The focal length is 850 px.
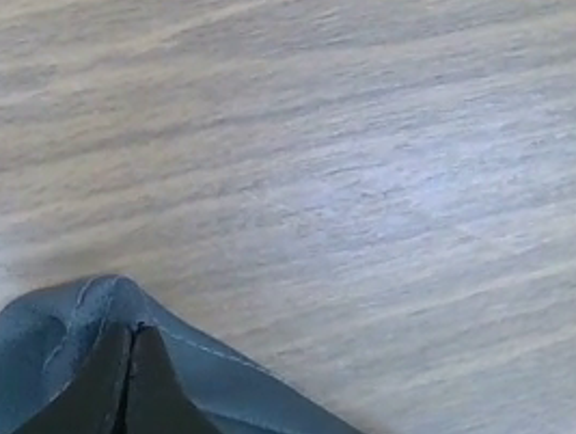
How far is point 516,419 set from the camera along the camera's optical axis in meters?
0.183

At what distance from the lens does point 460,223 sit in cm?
18.0

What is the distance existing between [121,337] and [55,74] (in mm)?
57

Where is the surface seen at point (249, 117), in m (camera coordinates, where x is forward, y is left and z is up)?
(0.170, 0.008, 0.020)

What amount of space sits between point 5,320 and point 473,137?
0.102 metres

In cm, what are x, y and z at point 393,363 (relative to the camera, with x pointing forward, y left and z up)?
(17.6, -2.1, -3.0)

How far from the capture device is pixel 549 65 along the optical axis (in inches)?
7.30

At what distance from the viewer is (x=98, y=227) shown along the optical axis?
163mm

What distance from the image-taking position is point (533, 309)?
0.184m

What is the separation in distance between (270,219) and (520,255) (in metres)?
0.054

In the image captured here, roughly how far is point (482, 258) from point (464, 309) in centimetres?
1.1

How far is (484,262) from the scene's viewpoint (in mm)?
181

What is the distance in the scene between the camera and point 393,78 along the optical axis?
0.177 m

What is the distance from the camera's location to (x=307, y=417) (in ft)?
0.558

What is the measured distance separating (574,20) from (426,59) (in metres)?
0.034

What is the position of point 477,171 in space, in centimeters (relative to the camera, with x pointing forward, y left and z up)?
(18.1, -3.8, 0.9)

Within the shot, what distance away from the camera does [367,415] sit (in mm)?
175

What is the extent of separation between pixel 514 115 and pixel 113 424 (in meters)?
0.118
